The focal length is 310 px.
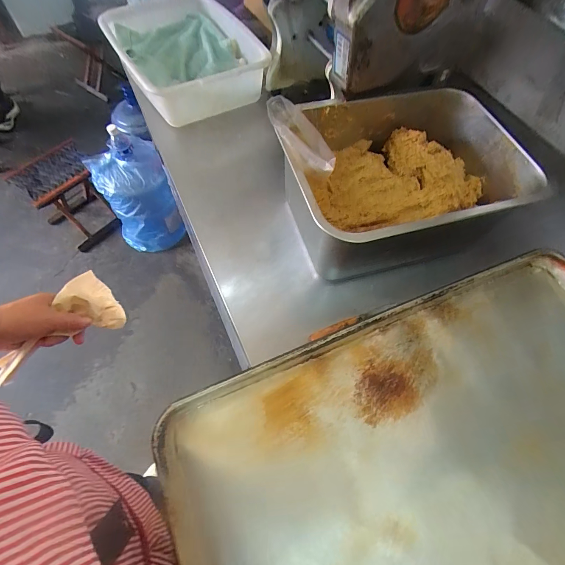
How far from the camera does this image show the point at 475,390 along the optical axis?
1.282ft

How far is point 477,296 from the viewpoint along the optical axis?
45.6cm

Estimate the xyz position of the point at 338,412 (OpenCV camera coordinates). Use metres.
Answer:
(0.066, 0.154, 0.370)

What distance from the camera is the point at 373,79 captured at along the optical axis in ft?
1.629

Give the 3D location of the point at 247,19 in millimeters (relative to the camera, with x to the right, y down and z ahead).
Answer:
(-87, -649, 776)

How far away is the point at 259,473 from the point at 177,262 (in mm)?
1230

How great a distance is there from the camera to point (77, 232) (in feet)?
4.720

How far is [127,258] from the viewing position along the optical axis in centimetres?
143.7

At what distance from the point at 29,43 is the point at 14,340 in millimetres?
2471

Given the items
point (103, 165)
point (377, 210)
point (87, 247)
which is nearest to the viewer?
point (377, 210)

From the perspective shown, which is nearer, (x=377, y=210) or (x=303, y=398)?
(x=303, y=398)

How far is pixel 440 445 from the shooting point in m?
0.362

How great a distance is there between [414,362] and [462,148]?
0.435m

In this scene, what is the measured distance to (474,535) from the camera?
0.319 meters

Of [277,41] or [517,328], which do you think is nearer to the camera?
[517,328]

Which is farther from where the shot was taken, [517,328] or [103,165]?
[103,165]

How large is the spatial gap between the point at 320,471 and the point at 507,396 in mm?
250

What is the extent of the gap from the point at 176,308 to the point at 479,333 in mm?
1205

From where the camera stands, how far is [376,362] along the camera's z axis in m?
0.401

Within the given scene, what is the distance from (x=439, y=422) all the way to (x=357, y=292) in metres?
0.225

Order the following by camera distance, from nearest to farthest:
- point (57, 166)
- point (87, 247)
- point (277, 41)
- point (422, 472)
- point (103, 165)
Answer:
point (422, 472) < point (277, 41) < point (103, 165) < point (57, 166) < point (87, 247)

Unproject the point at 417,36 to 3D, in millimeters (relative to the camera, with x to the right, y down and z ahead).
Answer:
(204, -371, 475)

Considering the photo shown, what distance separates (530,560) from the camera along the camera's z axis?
1.032ft
